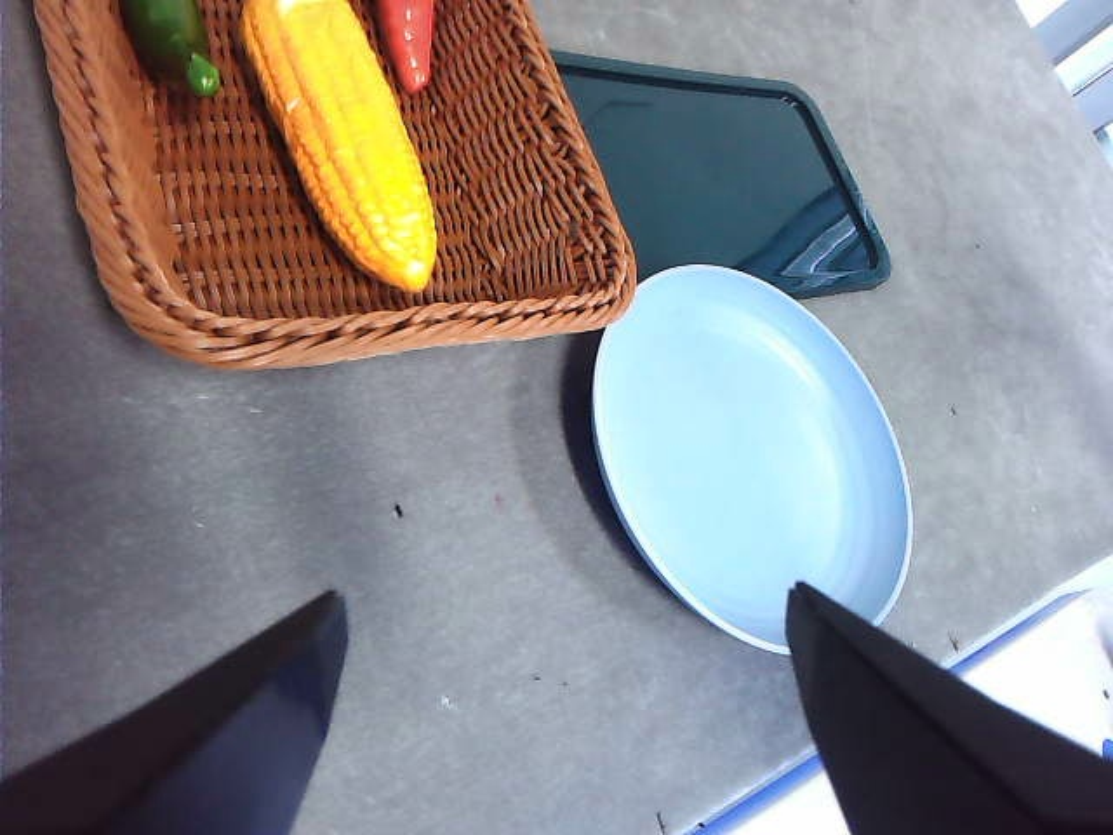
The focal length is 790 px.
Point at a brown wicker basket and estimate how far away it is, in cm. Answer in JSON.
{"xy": [141, 261], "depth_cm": 22.8}
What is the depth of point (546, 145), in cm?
34.8
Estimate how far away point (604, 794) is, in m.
0.307
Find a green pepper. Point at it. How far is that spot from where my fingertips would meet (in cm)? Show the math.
Where the fingertips would meet: pixel (575, 608), depth ~ 12.3 cm
Green pepper: pixel (171, 35), depth ~ 29.6 cm
Forward = object depth - fingertip depth = 29.6 - 12.3 = 17.3 cm
Right of the fingertips ~ -15.0 cm
Down from the fingertips ~ -17.2 cm
Distance = sqrt(forward**2 + right**2 + down**2) = sqrt(17.3**2 + (-15.0)**2 + (-17.2)**2) = 28.6 cm
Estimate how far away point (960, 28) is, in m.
0.813
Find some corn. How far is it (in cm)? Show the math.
Pixel: (343, 131)
Edge pixels: (295, 163), (400, 116)
Span in pixels = sqrt((400 - 295)**2 + (163 - 116)**2) = 115 px
Real span ~ 4.4 cm
Depth = focal length * real span / span in pixels = 790 * 4.4 / 115 = 30.2 cm
